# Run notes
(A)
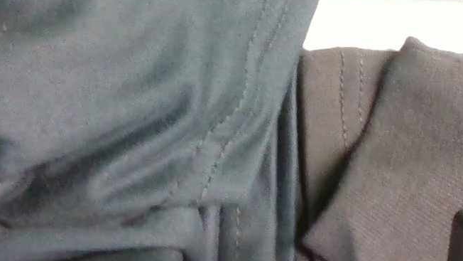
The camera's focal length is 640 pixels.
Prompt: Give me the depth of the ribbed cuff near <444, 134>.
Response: 20.0 centimeters.

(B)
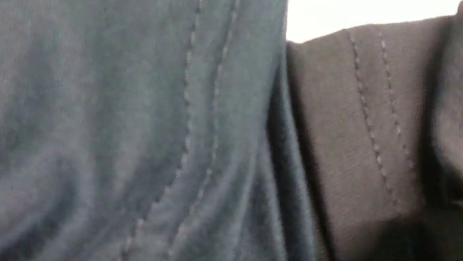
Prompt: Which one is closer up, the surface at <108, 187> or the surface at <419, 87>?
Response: The surface at <108, 187>.

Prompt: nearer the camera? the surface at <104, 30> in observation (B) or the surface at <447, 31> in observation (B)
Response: The surface at <104, 30> in observation (B).

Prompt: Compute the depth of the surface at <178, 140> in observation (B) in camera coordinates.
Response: 9.1 centimeters.

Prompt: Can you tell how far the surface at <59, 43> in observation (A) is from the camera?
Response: 13.0 centimeters.

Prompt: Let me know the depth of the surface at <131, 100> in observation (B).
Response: 8.7 centimeters.

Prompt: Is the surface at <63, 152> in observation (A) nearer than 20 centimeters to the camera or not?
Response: Yes.

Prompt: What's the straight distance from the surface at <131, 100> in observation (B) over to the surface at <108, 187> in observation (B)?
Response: 1.2 centimeters.

